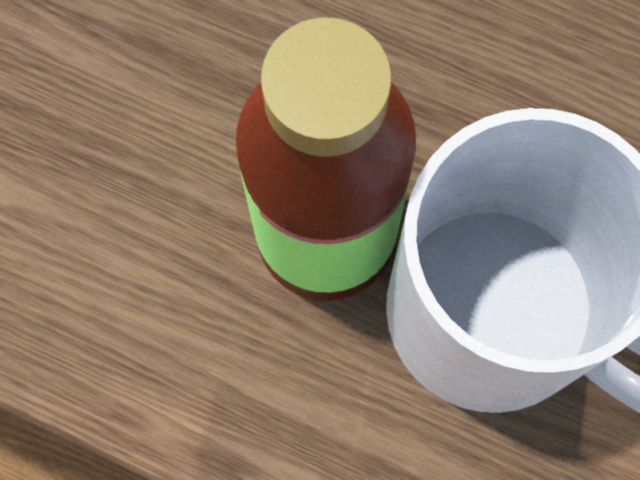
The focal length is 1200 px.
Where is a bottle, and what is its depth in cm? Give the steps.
Pixel: (326, 159)
Edges: (236, 140), (409, 177)
Apparent size = sqrt((409 - 236)**2 + (177 - 140)**2) = 177 px
Real size ~ 4.7 cm
Distance from the camera = focal length * real size / apparent size = 1200 * 4.7 / 177 = 31.9 cm
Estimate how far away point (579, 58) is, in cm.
43.2
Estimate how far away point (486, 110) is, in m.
0.428
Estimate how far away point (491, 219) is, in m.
0.413
